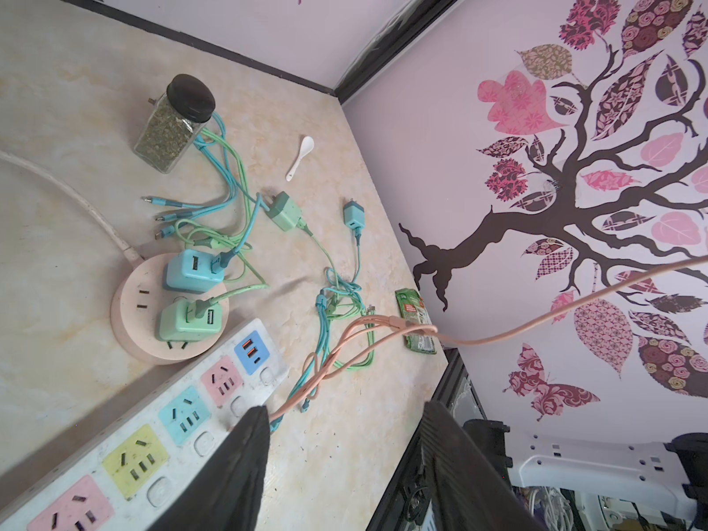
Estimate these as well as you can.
Suppose the image is a map with north at the bottom. Is the white power strip at [145, 436] north of the round socket at [129, 330]?
Yes.
Is the claim 'the round socket at [129, 330] is not on the right side of the photo' correct?
Yes.
If this image were spun half a turn, would the gripper appear left of the white power strip at [145, 436]?
Yes.
If the gripper needs to reach the round socket at [129, 330], does it go right or left from the camera's viewpoint?
Left.
